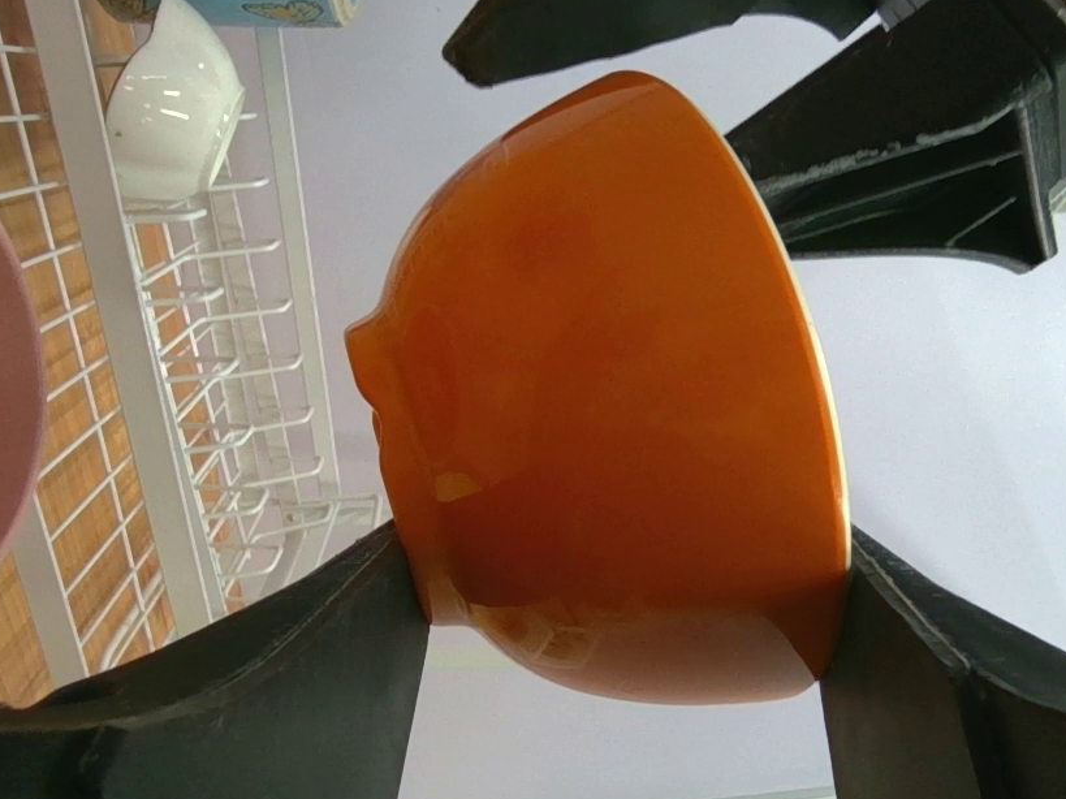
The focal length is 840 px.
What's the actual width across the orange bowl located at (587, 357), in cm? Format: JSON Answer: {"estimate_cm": 6}
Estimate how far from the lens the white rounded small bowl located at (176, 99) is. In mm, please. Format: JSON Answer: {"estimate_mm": 351}
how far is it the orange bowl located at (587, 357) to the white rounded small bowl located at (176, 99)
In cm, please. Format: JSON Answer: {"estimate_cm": 33}
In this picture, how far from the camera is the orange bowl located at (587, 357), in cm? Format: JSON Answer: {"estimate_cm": 11}
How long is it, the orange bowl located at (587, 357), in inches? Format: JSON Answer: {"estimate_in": 4}
